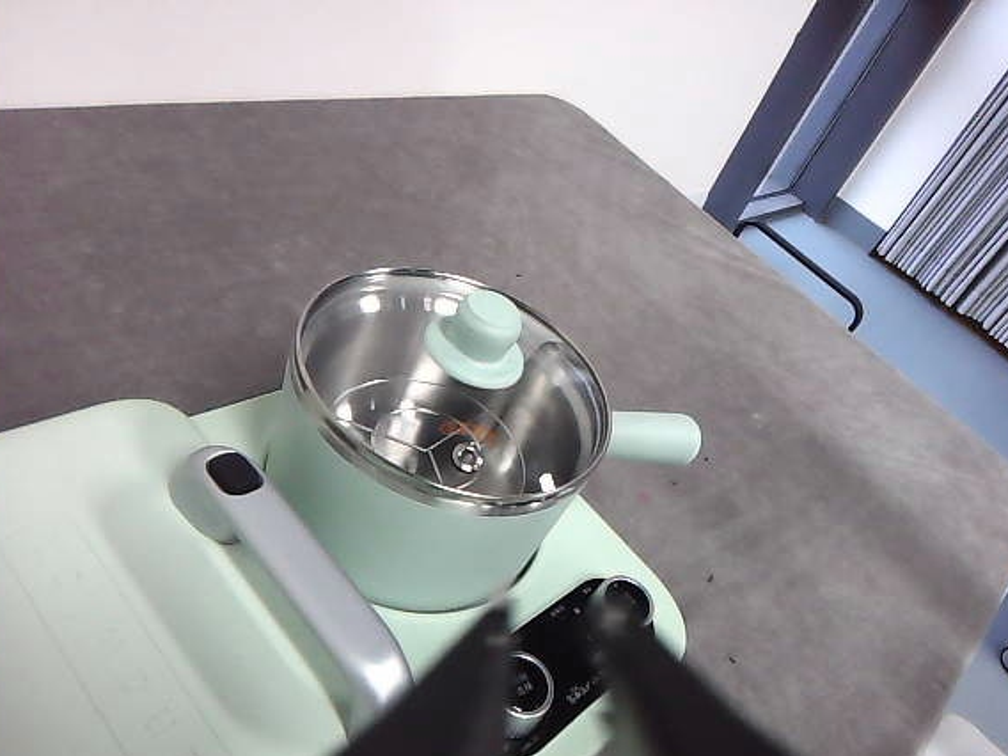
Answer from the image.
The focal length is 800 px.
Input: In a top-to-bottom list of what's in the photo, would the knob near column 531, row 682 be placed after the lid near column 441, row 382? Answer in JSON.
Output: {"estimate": "yes"}
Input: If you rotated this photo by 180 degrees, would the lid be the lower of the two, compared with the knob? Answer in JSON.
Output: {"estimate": "yes"}
